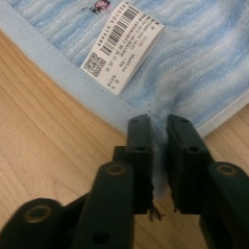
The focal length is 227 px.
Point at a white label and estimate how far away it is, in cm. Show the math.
Position in the image: (122, 48)
Edge pixels: (100, 33), (143, 61)
Size in the image = √((143 - 100)² + (61 - 33)²) = 51 px
Real size ≈ 2.7 cm
Depth = focal length × real size / size in the image = 227 × 2.7 / 51 = 12.0 cm
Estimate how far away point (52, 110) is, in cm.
11.5
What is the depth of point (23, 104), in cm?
11.5
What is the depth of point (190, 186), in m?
0.08
